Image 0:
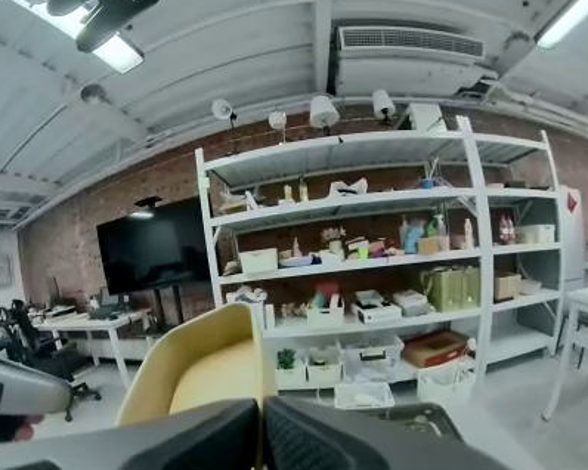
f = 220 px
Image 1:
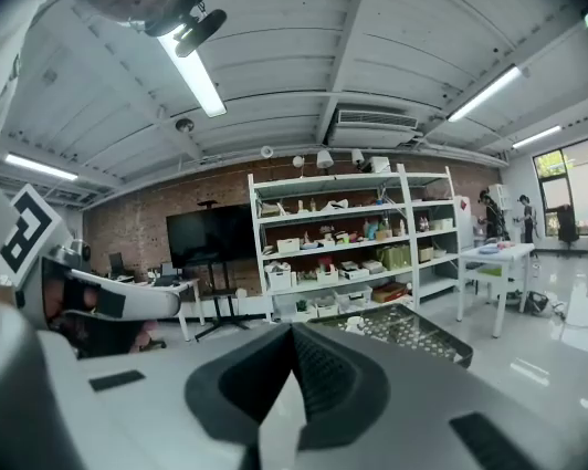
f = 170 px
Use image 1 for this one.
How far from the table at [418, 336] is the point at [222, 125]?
2.95 m
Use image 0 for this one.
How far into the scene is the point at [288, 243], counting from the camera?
2.09 m
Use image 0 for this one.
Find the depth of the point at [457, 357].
1.40 m
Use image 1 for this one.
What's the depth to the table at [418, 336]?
0.59 m
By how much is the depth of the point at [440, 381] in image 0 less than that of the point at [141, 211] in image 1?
1.17 m
